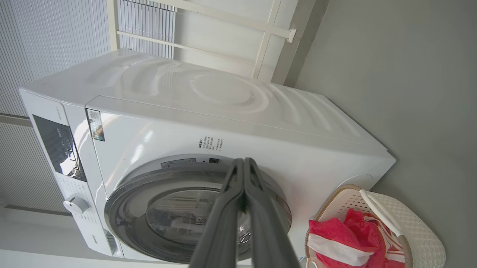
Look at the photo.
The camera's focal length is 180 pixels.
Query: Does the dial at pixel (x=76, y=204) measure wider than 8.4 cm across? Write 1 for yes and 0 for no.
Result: 0
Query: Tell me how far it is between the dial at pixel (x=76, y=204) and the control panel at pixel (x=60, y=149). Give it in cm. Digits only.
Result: 16.6
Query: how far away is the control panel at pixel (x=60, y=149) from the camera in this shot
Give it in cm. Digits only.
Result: 36.7
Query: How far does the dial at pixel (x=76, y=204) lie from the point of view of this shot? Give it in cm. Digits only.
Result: 44.0
